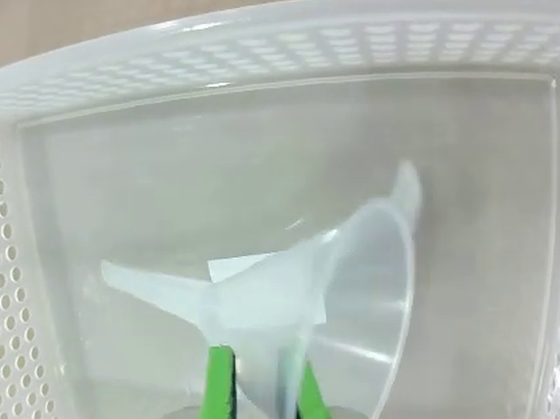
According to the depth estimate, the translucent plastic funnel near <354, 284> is eight inches from the camera.
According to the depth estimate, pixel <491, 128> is seven inches from the camera.
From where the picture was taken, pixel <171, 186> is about nine inches away.
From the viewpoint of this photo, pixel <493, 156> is seven inches away.
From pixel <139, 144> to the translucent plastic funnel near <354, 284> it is five inches.
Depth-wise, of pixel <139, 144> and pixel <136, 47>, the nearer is pixel <136, 47>.
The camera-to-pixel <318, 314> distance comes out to eight inches.
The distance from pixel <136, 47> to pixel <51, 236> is six inches.
